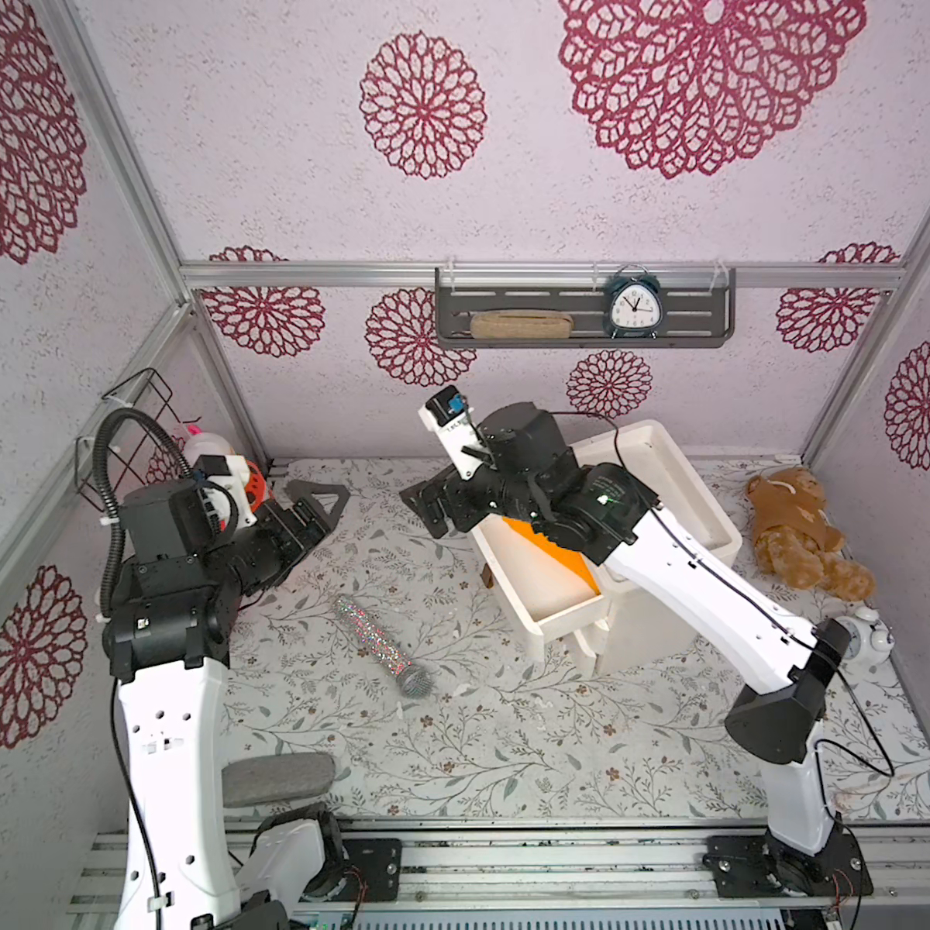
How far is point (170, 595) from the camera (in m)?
0.492
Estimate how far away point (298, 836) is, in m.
0.612
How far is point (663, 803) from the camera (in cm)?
81.2
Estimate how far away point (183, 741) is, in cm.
41.2
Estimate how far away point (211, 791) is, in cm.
40.9
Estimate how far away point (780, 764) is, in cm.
55.8
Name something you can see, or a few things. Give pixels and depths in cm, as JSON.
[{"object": "glitter silver microphone", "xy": [416, 683], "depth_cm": 87.5}, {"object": "brown teddy bear", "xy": [795, 543], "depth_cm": 97.6}, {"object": "green alarm clock", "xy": [635, 300], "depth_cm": 91.6}, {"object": "grey oval sponge", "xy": [275, 777], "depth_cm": 79.1}]
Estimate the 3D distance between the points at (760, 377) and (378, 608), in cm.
85.5
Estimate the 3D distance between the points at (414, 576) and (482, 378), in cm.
41.0
